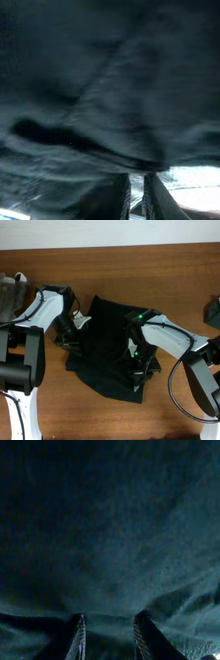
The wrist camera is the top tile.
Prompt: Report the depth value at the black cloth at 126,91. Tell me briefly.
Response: Looks like 3.1 in.

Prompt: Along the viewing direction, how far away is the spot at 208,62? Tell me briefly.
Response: Estimated at 2.4 in.

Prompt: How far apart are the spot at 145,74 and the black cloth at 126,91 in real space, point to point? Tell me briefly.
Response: Estimated: 0.5 in.

